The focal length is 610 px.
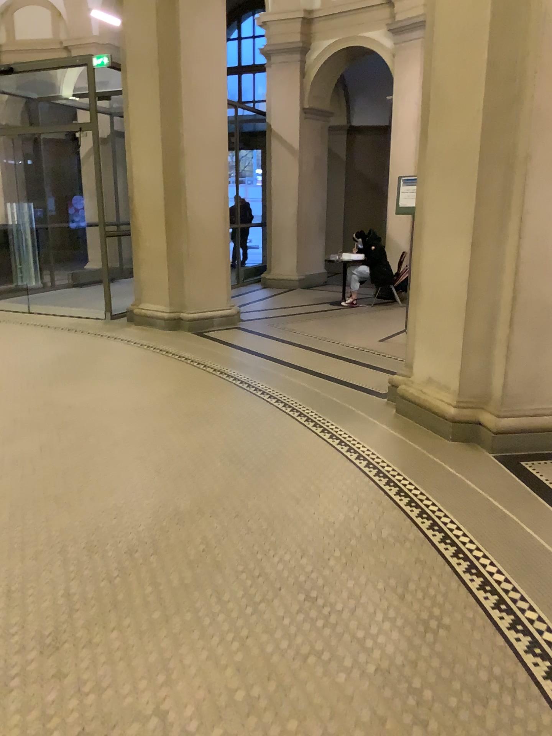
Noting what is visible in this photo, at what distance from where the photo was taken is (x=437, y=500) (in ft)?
10.5

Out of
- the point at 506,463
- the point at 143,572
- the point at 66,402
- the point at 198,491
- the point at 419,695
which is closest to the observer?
the point at 419,695

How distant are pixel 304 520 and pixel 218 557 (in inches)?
20.5

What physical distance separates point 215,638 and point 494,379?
2490mm

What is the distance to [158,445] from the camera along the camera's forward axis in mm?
3918

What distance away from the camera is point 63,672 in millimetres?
2021

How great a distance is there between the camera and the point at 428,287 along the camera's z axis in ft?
14.2

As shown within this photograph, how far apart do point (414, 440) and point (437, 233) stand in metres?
1.42

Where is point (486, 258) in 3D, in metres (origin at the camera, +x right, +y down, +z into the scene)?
(1.31, -0.63, 3.79)

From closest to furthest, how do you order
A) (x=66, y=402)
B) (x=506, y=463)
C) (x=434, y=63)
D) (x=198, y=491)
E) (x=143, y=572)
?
(x=143, y=572) → (x=198, y=491) → (x=506, y=463) → (x=434, y=63) → (x=66, y=402)

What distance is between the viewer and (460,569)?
102 inches

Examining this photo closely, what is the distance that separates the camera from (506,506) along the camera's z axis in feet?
10.3

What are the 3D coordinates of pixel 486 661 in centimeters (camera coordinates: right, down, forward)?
(72, 103, 208)

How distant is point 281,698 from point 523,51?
346 centimetres

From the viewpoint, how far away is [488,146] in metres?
3.64

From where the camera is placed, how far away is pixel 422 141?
4.32 metres

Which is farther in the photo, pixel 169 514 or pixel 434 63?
pixel 434 63

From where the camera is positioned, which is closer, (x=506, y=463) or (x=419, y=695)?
(x=419, y=695)

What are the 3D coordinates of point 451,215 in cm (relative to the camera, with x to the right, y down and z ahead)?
(115, -94, 396)

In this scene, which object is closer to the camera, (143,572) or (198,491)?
(143,572)

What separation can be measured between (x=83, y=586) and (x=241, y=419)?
204 centimetres

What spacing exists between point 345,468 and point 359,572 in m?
1.06

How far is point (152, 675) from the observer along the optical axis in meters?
2.01
